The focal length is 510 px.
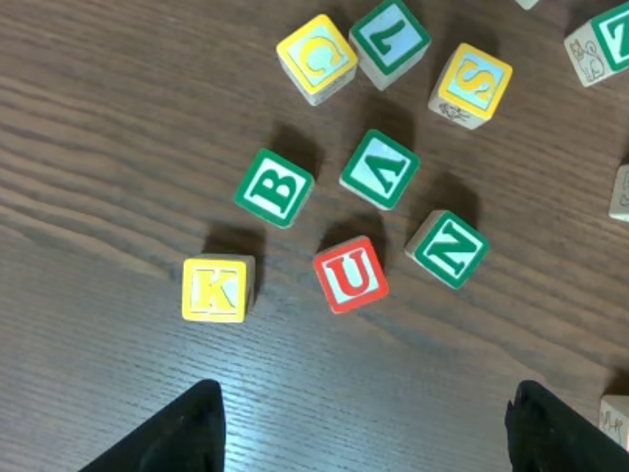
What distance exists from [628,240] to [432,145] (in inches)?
4.96

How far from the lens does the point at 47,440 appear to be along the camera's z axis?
288mm

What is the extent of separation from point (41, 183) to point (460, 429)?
26.6cm

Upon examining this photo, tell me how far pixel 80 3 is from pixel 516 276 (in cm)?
27.9

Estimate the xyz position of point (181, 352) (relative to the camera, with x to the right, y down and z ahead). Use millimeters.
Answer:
(-72, 64, 284)

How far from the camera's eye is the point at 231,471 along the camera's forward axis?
0.286 m

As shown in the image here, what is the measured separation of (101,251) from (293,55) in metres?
0.146

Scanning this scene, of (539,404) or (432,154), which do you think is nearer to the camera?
(539,404)

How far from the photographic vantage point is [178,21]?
0.277 meters

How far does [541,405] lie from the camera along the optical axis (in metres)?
0.080

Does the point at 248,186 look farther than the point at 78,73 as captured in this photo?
No

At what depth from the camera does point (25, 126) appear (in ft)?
0.924

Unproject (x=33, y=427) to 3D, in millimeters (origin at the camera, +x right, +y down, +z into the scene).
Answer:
(-151, 104, 288)

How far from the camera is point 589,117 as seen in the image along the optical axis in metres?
0.271

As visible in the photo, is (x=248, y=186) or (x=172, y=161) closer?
(x=248, y=186)

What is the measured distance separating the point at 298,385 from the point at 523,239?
0.493 feet

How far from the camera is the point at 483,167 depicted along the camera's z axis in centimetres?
27.4

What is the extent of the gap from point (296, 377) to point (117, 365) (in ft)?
0.318

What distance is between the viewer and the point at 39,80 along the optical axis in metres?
0.281

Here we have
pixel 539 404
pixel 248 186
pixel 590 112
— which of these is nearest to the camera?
pixel 539 404

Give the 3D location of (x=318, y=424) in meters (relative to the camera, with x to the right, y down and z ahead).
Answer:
(0.003, 0.105, 0.283)

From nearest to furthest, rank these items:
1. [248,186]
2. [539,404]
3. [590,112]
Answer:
[539,404] < [248,186] < [590,112]

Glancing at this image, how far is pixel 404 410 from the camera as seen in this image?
0.281 m
